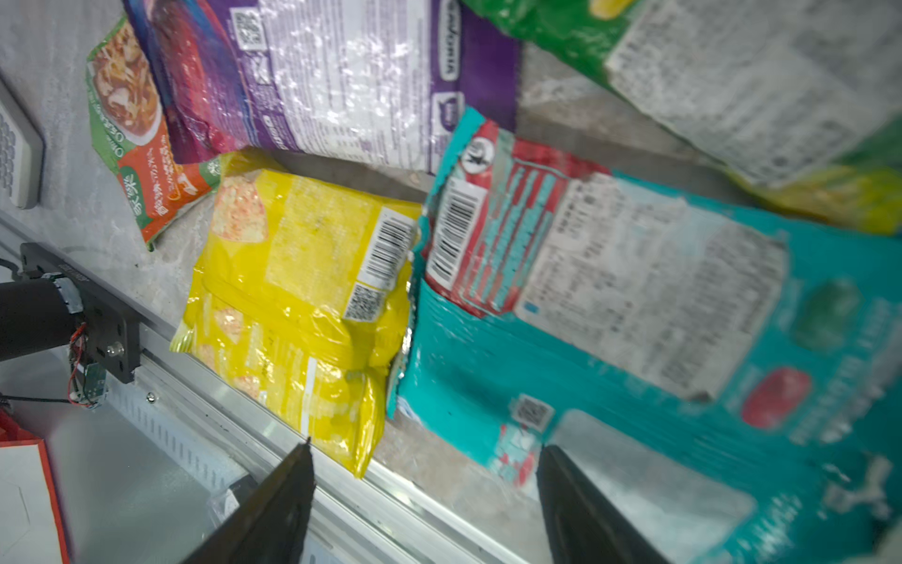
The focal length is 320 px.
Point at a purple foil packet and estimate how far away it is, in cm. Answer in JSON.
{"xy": [343, 79], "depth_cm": 11.8}
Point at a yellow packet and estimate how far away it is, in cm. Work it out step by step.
Pixel: (296, 318)
Opposite edges: (270, 410), (333, 184)
Size in the image = √((333 − 270)² + (410 − 184)²) = 235 px
Physical size ≈ 10.9 cm
Depth = focal length × physical size / size in the image = 320 × 10.9 / 235 = 14.8 cm
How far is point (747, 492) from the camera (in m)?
0.092
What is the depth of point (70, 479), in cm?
42.5
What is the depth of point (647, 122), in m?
0.110
